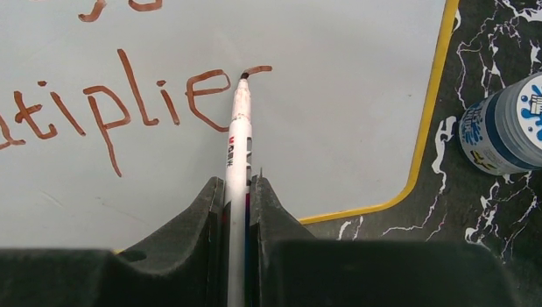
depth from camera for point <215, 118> 20.0 centimeters
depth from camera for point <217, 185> 13.2 centimeters
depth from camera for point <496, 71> 33.6 centimeters
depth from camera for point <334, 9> 17.0 centimeters
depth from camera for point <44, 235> 24.0 centimeters
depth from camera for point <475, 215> 31.2 centimeters
